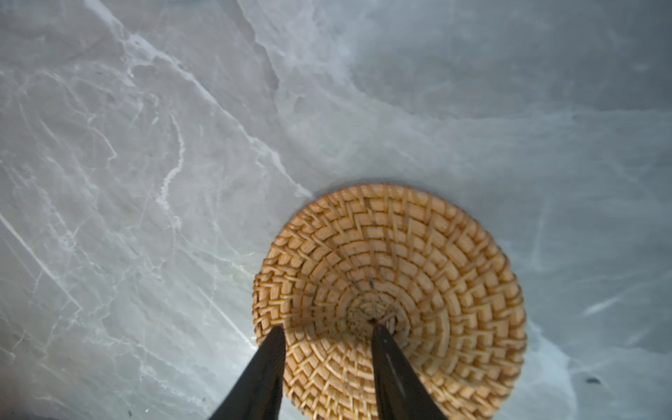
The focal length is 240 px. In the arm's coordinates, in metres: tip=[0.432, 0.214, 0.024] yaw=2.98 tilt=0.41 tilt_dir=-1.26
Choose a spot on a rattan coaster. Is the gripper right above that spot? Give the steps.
Rattan coaster: at (381, 254)
Going straight down, the gripper lands at: (333, 328)
Gap right in the picture ≈ 0.020 m
Gap up in the picture ≈ 0.032 m
Picture right, in the arm's axes = (cos(yaw), sin(yaw)) = (cos(2.98), sin(2.98)) = (-0.987, 0.161)
Picture up, in the arm's axes = (-sin(yaw), cos(yaw)) = (-0.161, -0.987)
Move = gap right · picture right + gap up · picture up = 0.020 · (-0.987, 0.161) + 0.032 · (-0.161, -0.987) = (-0.025, -0.028) m
New position = tip + move = (0.432, 0.214) + (-0.025, -0.028) = (0.407, 0.186) m
Distance to move = √((-0.025)² + (-0.028)²) = 0.038 m
Lined up (within 0.02 m)? 0.038 ≥ 0.02, so no
